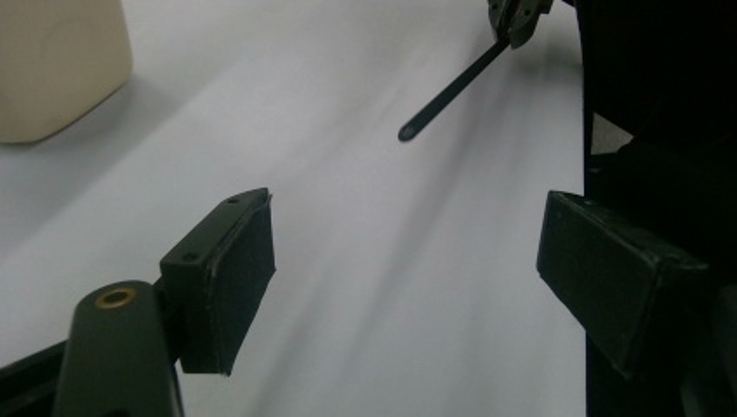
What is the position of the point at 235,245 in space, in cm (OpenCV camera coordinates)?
(-2.8, 0.8, 7.8)

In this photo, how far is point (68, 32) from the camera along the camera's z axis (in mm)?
157

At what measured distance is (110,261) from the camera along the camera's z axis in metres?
0.163

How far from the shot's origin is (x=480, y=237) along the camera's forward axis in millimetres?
233

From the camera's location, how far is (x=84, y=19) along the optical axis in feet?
0.526

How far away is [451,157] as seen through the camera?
260mm

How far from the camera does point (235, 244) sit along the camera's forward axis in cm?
7.8

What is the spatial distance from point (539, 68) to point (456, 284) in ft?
0.827

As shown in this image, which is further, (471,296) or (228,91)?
(228,91)

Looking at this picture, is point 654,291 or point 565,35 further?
point 565,35

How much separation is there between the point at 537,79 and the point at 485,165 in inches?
5.44

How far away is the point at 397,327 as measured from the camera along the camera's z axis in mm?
188

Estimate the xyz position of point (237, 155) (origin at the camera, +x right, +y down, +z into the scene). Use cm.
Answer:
(-7.3, -3.0, 20.9)

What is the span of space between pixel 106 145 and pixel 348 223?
12.9cm

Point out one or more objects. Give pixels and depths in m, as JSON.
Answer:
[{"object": "cup", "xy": [51, 65], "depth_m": 0.157}]

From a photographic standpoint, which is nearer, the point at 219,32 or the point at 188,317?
the point at 188,317

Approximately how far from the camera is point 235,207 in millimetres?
90

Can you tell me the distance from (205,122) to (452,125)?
167mm
